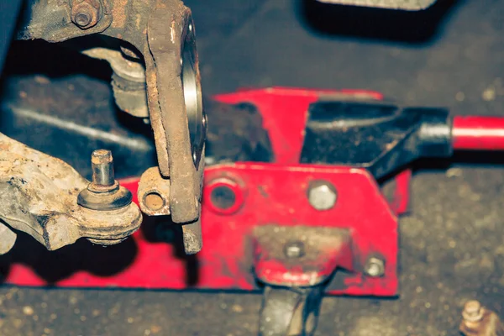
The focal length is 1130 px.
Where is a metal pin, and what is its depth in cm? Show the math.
Location: (102, 167)
Opposite edges: (100, 149), (104, 185)
Apparent size = sqrt((104 - 100)^2 + (185 - 149)^2) = 36 px
Physical size: about 2.5 cm
Distance from the camera = focal length * physical size / apparent size = 1130 * 2.5 / 36 = 78.5 cm
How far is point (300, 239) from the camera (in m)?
0.963
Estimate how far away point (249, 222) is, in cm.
96.2
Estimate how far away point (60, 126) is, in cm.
95.2
